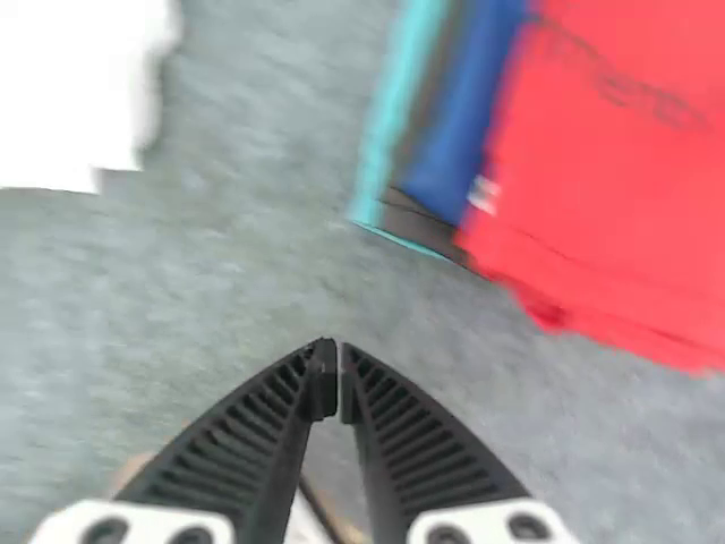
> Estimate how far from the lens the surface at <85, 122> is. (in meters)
0.23
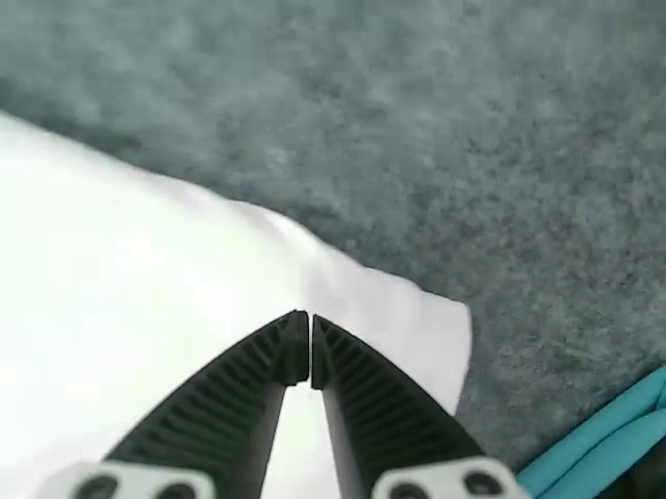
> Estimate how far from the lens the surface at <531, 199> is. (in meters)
0.14
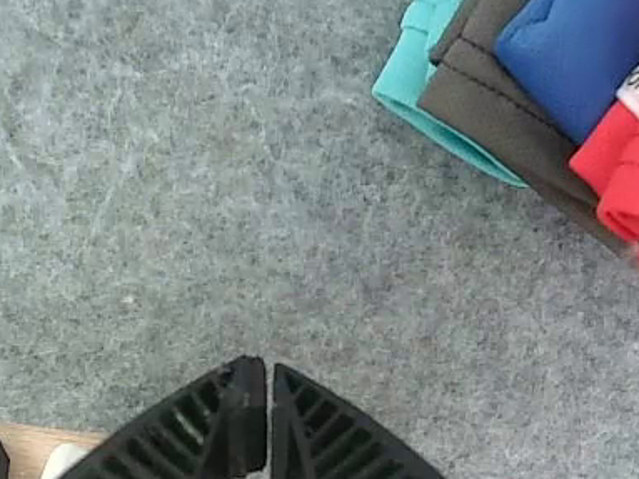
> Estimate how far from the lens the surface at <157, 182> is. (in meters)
0.21
